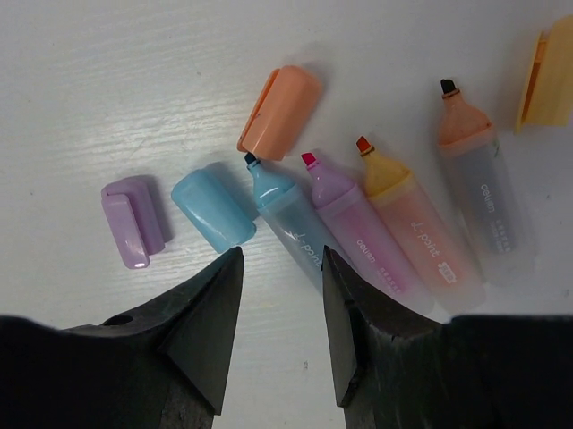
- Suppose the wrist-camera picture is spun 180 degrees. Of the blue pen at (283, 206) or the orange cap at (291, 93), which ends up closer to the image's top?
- the blue pen
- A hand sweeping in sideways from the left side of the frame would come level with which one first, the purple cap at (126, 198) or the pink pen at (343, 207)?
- the purple cap
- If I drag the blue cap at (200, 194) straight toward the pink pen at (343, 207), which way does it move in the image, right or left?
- right
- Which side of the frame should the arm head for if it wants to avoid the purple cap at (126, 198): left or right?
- right
